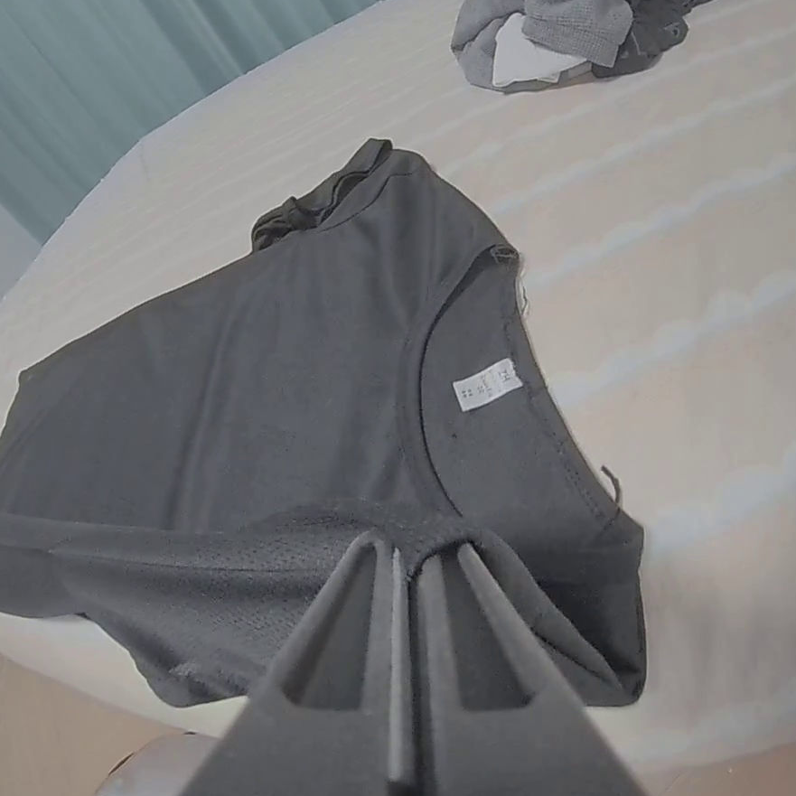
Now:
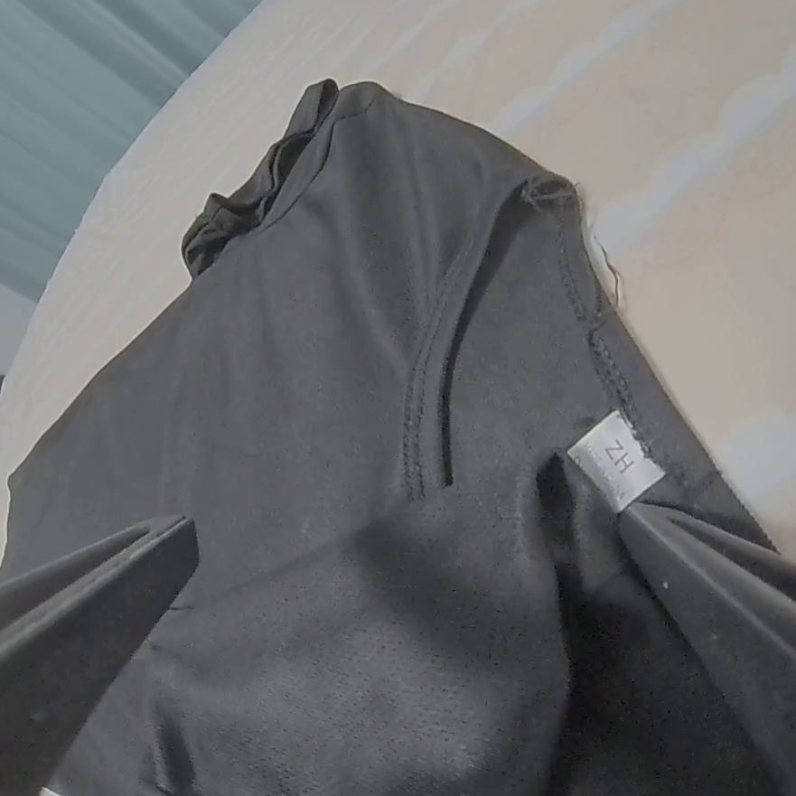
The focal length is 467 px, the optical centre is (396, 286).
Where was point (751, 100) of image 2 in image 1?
[625, 231]
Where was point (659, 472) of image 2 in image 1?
[519, 382]
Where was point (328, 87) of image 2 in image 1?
[385, 144]
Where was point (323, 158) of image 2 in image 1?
[375, 195]
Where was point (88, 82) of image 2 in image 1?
[148, 48]
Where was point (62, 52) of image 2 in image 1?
[133, 15]
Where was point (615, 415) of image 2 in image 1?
[506, 360]
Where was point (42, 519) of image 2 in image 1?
[58, 407]
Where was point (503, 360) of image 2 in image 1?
[459, 331]
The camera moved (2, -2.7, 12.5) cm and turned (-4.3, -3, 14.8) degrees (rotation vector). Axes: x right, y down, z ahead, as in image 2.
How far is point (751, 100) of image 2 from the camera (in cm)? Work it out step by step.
Match in image 1: (625, 231)
Lens distortion: too large to triangulate
Estimated depth ≈ 11.8 cm
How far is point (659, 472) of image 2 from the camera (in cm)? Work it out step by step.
Match in image 1: (519, 382)
Lens distortion: too large to triangulate
Estimated depth ≈ 9.2 cm
